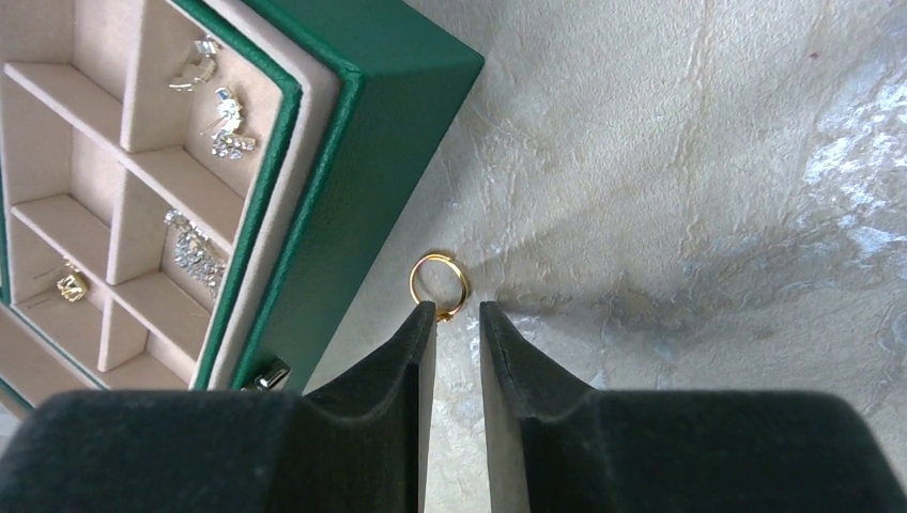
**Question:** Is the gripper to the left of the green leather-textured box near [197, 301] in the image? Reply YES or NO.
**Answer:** NO.

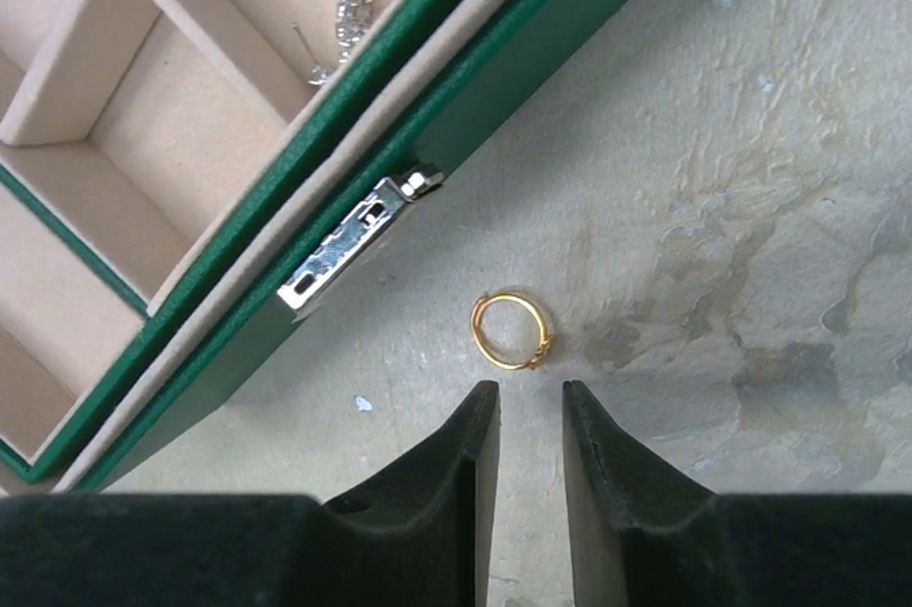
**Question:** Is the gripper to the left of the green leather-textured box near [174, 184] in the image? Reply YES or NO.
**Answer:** NO.

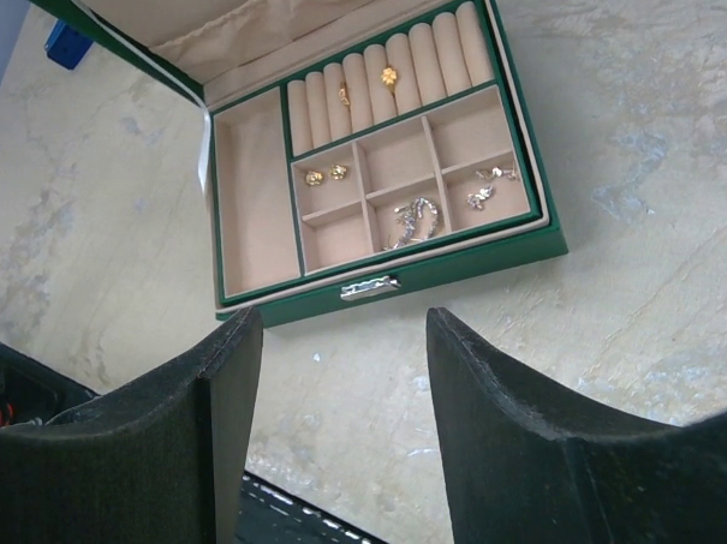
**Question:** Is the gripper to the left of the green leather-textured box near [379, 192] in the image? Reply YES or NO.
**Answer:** YES.

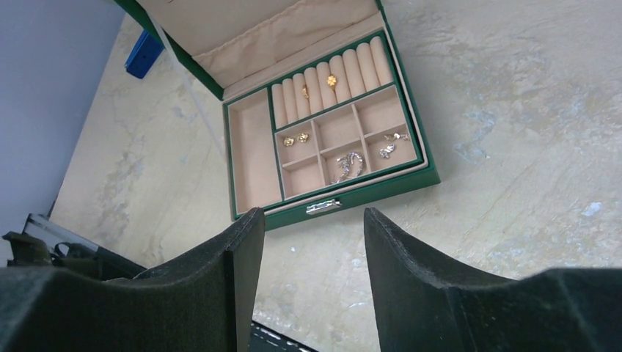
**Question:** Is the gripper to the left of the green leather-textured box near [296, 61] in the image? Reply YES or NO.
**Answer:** NO.

